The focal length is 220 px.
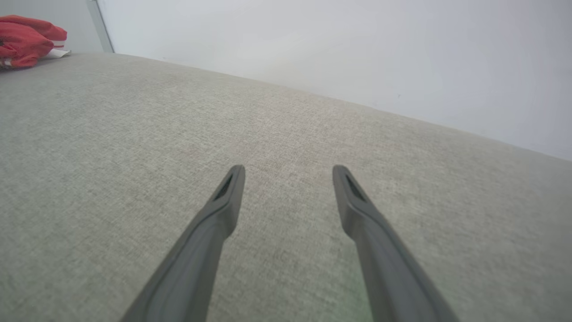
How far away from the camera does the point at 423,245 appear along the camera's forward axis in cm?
11.0

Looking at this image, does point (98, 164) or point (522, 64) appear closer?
point (98, 164)

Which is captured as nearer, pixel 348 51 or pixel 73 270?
pixel 73 270

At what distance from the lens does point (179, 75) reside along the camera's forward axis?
30.7 centimetres

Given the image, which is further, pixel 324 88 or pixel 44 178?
pixel 324 88

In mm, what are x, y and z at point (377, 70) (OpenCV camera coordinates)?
(184, -176, 429)

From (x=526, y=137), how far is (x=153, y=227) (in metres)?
0.572

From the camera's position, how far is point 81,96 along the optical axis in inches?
8.67

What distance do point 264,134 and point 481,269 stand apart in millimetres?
158

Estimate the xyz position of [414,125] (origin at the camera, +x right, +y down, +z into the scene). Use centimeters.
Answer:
(14.4, -3.7, 23.9)

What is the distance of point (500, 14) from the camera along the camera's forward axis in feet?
1.019

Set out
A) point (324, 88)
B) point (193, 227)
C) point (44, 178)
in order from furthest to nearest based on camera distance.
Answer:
point (324, 88), point (44, 178), point (193, 227)

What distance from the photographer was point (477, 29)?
1.090ft

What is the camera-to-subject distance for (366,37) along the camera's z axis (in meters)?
0.408

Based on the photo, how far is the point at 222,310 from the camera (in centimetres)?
8.2

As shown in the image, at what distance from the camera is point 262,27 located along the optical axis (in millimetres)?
486

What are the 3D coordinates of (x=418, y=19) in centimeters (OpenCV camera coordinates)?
(22.7, -23.9, 36.0)

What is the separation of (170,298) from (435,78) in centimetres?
49.2

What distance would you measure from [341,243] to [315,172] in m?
0.053

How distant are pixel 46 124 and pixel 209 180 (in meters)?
0.166

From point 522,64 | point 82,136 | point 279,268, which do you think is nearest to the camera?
point 279,268

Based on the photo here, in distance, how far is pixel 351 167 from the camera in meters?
0.156

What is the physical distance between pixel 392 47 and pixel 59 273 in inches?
19.68
